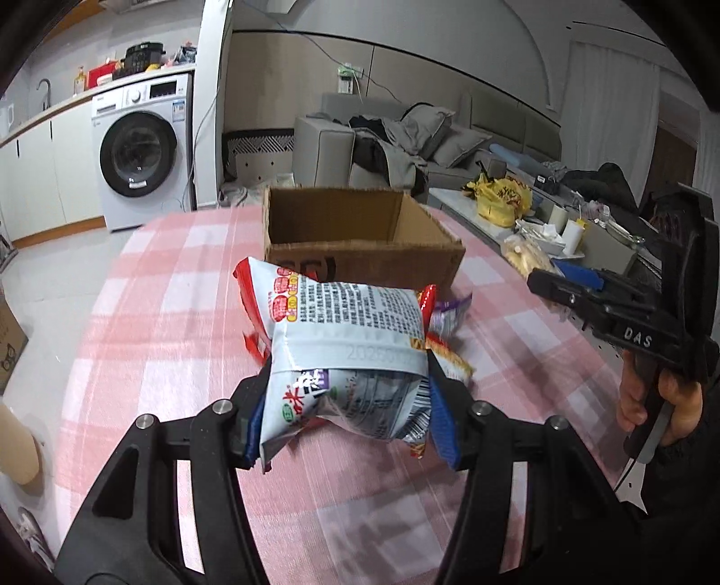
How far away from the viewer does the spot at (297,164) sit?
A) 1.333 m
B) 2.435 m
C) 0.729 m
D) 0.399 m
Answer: B) 2.435 m
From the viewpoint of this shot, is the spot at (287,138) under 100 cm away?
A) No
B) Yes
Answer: A) No
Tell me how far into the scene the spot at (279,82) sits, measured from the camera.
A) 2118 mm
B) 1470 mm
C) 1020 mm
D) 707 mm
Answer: A) 2118 mm
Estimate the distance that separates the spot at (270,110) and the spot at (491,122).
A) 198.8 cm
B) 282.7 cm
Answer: B) 282.7 cm
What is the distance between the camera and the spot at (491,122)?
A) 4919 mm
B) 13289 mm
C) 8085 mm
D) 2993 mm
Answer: D) 2993 mm
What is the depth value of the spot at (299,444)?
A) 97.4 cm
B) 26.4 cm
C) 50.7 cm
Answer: B) 26.4 cm
